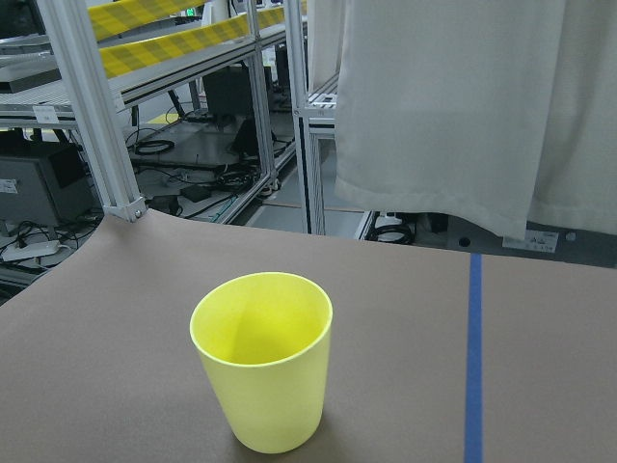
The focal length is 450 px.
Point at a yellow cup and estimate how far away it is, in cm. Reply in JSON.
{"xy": [260, 328], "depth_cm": 28.7}
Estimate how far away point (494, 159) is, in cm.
92.5
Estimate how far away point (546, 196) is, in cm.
94.9
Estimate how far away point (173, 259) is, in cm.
45.9
